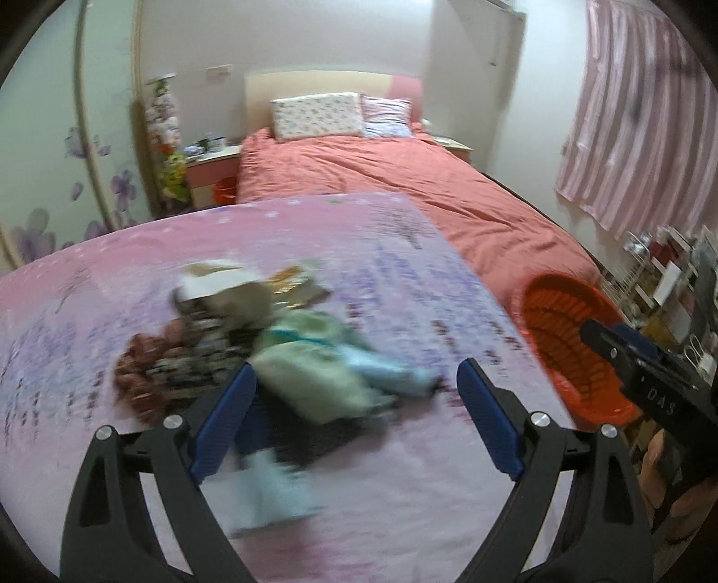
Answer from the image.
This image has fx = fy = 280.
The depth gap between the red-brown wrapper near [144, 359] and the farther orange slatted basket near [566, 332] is 0.233 m.
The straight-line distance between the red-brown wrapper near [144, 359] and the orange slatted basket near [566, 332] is 0.627 m.
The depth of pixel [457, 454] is 0.179 m.
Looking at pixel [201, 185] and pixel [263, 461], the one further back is pixel [201, 185].
